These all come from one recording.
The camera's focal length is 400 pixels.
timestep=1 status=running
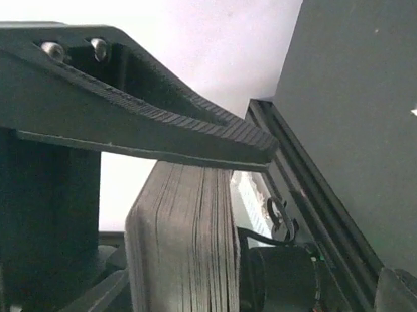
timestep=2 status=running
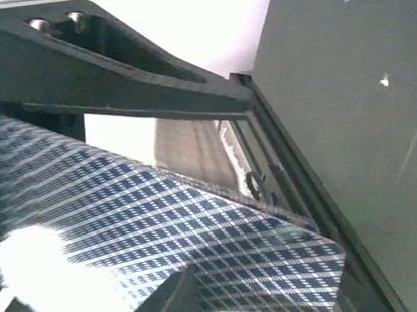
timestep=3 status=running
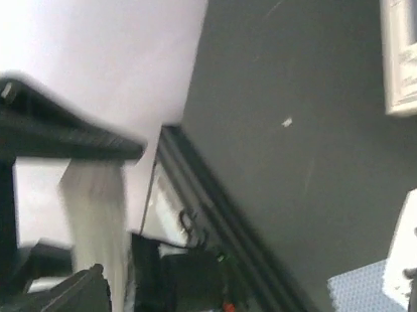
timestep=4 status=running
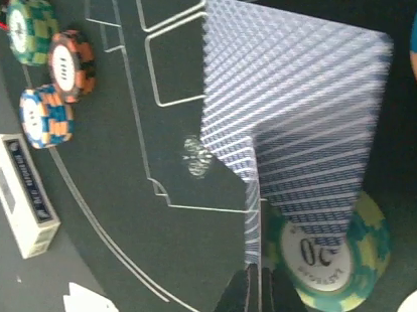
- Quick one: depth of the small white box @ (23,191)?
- 330 millimetres
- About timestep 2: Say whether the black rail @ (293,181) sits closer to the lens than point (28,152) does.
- No
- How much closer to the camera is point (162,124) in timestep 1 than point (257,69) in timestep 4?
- 31 millimetres
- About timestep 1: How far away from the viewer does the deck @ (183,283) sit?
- 76 millimetres
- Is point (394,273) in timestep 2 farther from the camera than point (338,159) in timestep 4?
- Yes
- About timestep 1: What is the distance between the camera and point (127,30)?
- 523 millimetres
